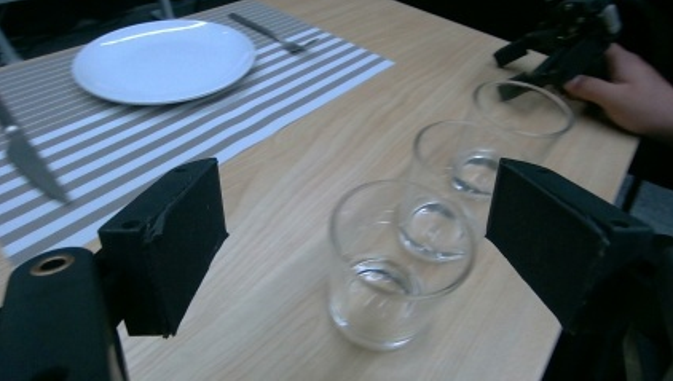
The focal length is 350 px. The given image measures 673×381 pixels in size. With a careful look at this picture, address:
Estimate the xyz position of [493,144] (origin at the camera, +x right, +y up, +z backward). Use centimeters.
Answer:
(11.7, 3.4, -25.6)

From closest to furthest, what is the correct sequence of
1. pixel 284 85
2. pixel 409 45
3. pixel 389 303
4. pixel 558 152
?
pixel 389 303
pixel 558 152
pixel 284 85
pixel 409 45

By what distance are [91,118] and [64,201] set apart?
0.373 feet

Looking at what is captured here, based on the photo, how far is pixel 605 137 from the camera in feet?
1.266

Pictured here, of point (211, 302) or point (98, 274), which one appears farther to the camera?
point (211, 302)

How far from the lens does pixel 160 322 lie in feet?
0.238

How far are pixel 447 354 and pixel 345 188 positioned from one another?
15.2 centimetres

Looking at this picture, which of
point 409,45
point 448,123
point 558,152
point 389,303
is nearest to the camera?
point 389,303

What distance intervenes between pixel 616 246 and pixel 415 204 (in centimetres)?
17.3

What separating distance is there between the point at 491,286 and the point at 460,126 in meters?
0.119

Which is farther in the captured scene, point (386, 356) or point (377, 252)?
point (377, 252)

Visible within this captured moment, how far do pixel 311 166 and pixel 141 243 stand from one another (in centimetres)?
26.1

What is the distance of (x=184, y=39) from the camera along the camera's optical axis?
1.519ft

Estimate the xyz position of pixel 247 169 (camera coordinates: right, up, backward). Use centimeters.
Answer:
(-8.1, 1.9, -31.5)

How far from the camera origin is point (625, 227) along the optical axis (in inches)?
2.61

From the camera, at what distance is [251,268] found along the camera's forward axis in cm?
25.0

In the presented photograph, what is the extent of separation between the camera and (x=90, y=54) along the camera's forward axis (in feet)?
1.330

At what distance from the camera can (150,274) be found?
0.068 m

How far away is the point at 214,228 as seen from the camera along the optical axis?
0.307 ft

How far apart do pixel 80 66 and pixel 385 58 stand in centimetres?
37.0

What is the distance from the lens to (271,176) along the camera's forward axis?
31.2 centimetres

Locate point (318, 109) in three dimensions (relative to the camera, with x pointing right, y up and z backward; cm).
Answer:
(-2.0, 9.1, -38.6)

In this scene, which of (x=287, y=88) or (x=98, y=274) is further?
(x=287, y=88)
